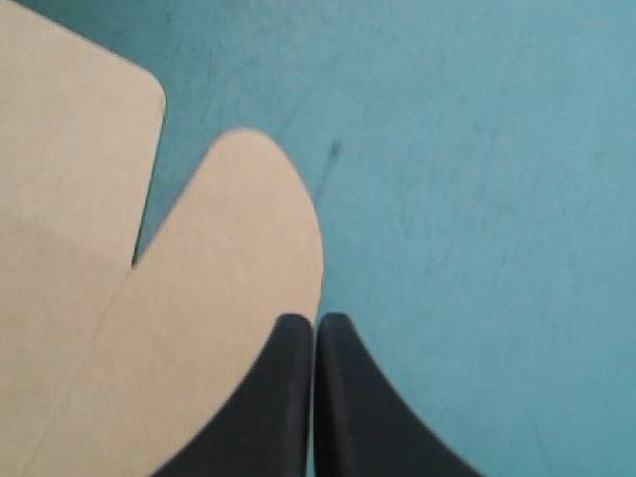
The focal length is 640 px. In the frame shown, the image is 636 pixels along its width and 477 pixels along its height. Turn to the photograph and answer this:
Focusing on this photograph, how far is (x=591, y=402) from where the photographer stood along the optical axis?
1.174ft

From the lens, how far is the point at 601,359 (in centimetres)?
35.9

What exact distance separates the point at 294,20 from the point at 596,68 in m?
0.17

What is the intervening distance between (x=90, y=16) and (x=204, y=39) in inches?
2.45

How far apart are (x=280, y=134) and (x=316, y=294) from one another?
9.0cm

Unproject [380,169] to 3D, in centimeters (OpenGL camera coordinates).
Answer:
(3.5, 3.9, -35.4)

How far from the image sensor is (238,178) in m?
0.34

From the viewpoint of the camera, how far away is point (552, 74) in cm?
36.6

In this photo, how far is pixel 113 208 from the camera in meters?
0.32

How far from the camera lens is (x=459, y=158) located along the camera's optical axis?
14.09 inches

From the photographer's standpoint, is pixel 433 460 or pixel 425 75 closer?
pixel 433 460

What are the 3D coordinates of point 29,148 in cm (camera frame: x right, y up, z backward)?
(-14.5, 4.5, -31.7)

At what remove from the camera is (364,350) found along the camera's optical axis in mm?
102

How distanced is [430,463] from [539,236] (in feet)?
1.00

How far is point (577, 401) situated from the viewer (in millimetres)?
357

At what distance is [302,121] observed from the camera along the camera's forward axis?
35.2 centimetres

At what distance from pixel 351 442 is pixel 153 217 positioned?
275 millimetres

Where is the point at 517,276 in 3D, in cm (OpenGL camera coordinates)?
(10.9, -2.1, -35.7)

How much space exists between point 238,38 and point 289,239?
0.381 ft

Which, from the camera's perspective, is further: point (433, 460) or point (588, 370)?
point (588, 370)
